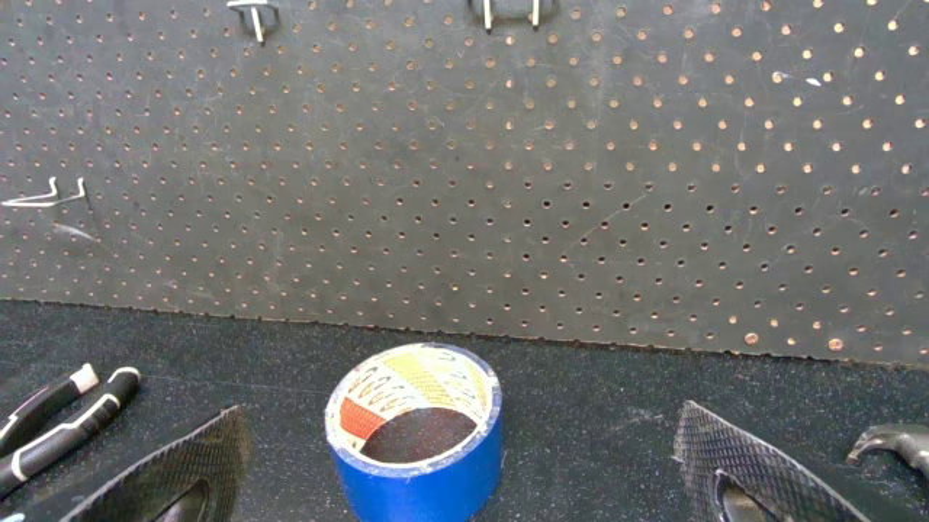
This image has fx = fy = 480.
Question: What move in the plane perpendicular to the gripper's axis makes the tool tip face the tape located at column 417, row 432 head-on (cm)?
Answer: Lining the jaws up with the tape located at column 417, row 432 requires a translation of 3.0 cm to the left and 15.3 cm down.

